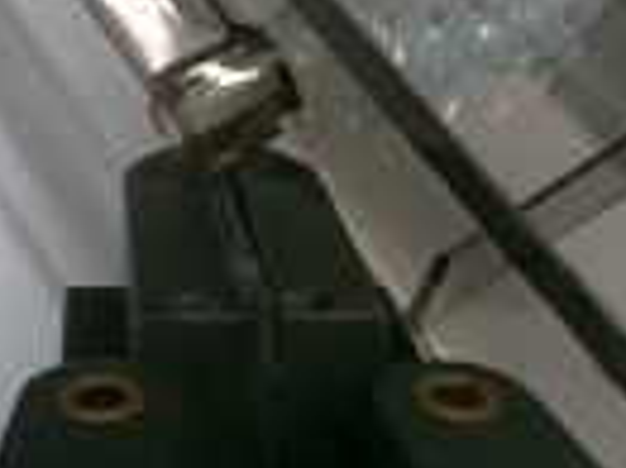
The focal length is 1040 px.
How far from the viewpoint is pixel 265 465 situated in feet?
0.25

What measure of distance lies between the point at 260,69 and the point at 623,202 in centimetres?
7.7

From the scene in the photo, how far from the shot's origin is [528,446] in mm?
69

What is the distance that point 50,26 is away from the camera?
146mm

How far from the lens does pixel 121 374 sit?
2.80 inches

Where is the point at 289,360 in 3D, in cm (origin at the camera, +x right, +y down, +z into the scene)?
(-0.2, 0.9, 7.5)

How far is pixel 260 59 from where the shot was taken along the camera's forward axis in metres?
0.09

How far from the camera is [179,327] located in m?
0.07

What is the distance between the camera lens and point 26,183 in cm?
13.5

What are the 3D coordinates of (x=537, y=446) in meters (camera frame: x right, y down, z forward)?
(0.013, 0.013, 0.069)

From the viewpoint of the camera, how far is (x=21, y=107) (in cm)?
14.0

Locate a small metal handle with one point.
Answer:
(155, 40)
